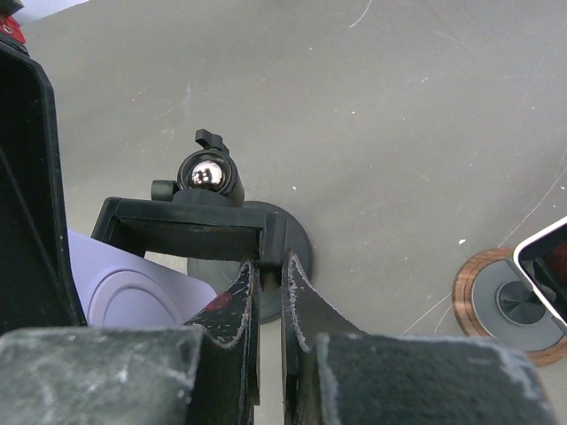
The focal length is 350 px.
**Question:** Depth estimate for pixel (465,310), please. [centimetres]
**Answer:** About 27.8 centimetres.

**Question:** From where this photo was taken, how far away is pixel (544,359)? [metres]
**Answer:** Somewhere near 0.259 metres.

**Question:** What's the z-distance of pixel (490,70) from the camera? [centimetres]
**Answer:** Looks like 36.7 centimetres.

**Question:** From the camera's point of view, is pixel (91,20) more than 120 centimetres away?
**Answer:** no

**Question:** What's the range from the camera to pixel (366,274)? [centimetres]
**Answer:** Depth: 30.5 centimetres.

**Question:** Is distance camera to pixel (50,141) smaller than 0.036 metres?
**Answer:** no

